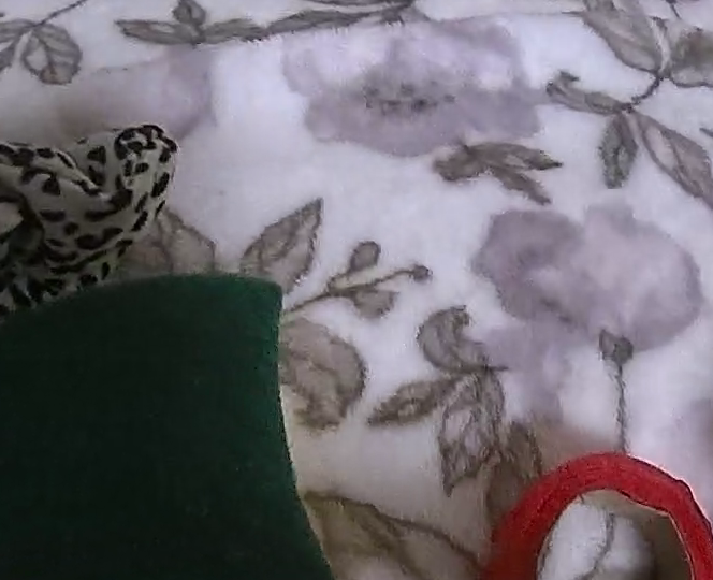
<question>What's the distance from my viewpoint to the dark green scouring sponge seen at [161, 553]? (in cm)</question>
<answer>approx. 9.0 centimeters</answer>
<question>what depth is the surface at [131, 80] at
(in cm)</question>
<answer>approx. 17.6 centimeters</answer>
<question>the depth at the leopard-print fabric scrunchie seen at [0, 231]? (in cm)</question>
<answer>approx. 11.1 centimeters</answer>
